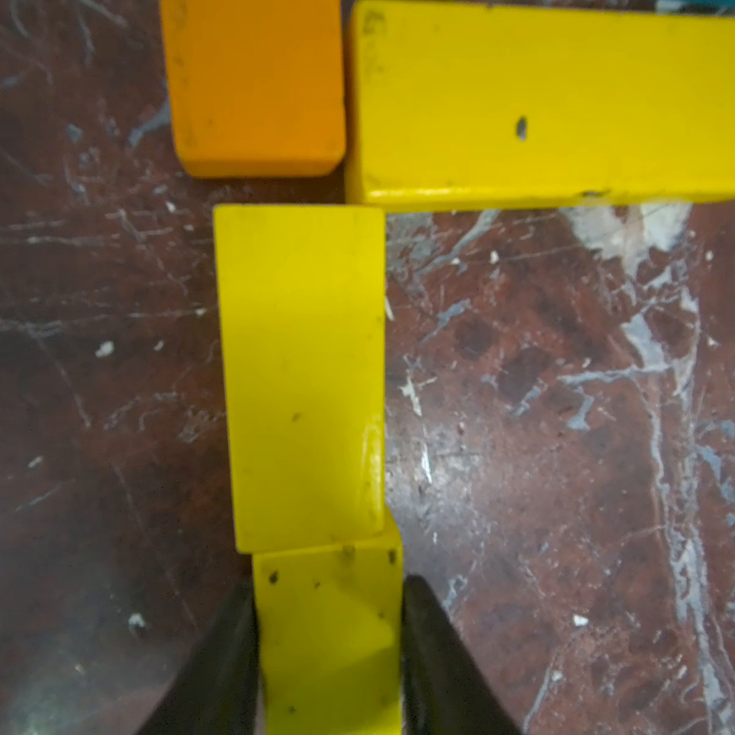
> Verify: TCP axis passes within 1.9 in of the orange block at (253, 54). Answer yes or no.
no
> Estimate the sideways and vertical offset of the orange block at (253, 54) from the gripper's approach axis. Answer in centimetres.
It's 1.2 cm to the left and 10.0 cm up.
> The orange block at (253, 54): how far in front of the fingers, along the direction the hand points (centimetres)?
Estimated 1.7 cm.
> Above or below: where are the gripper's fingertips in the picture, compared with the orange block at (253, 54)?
In the picture, the gripper's fingertips are below the orange block at (253, 54).
